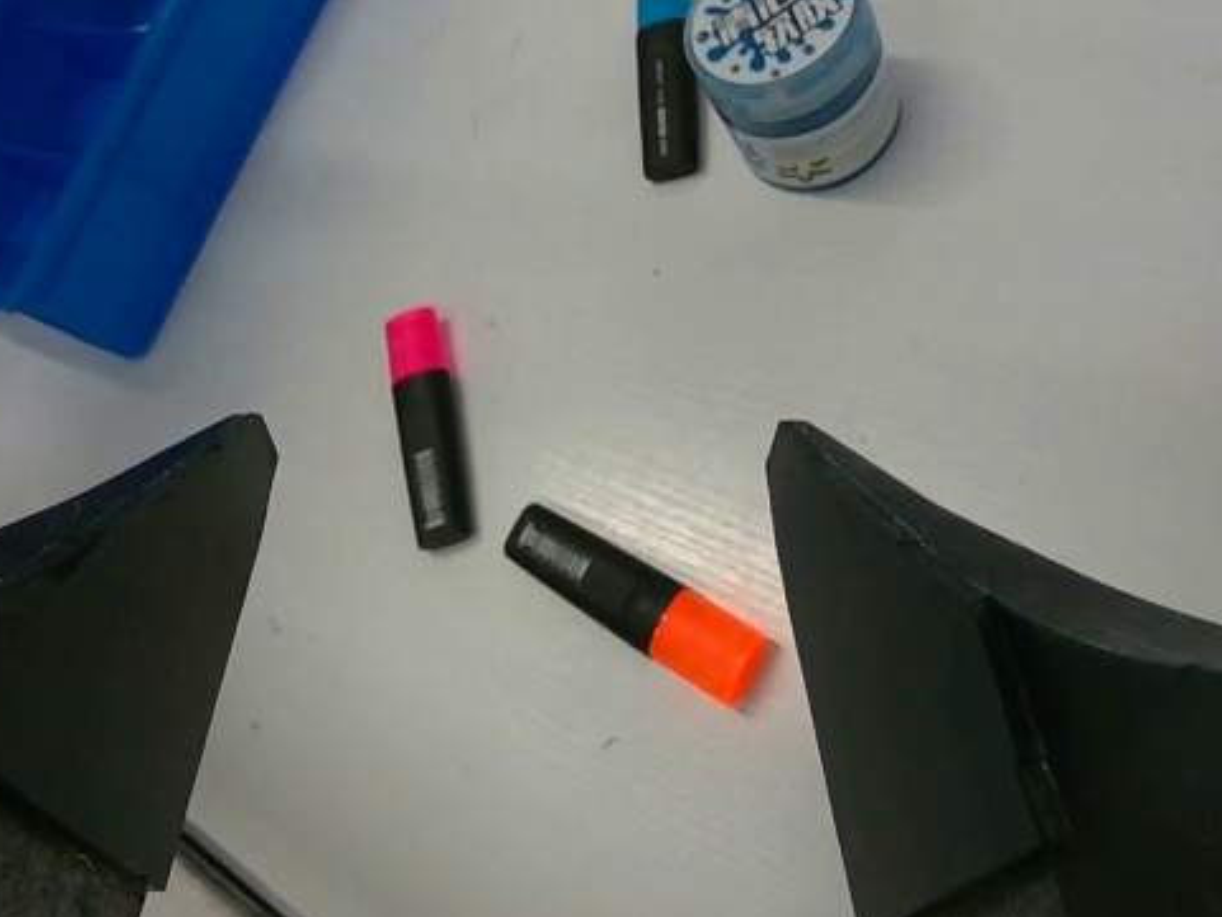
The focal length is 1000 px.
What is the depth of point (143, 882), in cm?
10.7
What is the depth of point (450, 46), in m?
0.523
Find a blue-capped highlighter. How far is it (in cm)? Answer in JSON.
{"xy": [669, 92], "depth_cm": 42.5}
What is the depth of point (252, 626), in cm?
43.3
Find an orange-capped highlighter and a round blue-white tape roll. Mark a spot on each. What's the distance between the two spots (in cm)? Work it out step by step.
Orange-capped highlighter: at (674, 626), depth ≈ 33.0 cm
Round blue-white tape roll: at (781, 41), depth ≈ 33.9 cm
Offset in the image plane ≈ 20.0 cm
Depth offset = 33.9 − 33.0 = 0.9 cm
Distance = √(offset in the image plane² + depth offset²) = √(20.0² + 0.9²) = 20.0 cm
